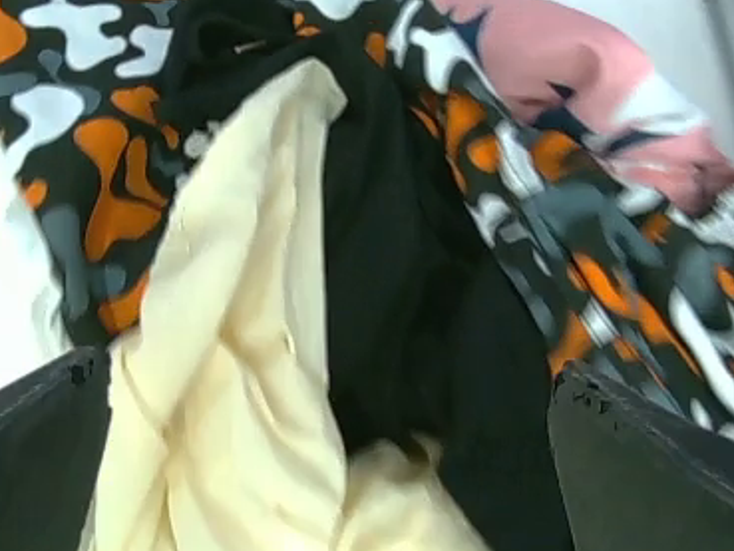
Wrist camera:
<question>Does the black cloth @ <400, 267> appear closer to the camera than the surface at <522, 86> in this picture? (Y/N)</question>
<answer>Y.</answer>
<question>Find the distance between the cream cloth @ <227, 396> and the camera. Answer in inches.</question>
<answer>I'd say 11.9 inches.</answer>
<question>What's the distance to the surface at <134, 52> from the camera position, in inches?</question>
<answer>Maybe 13.8 inches.</answer>
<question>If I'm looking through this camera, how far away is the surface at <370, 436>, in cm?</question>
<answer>Estimated at 33.9 centimeters.</answer>
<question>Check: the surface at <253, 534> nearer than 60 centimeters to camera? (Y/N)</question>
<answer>Y.</answer>
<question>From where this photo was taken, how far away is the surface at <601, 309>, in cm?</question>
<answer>Around 28.8 centimeters.</answer>
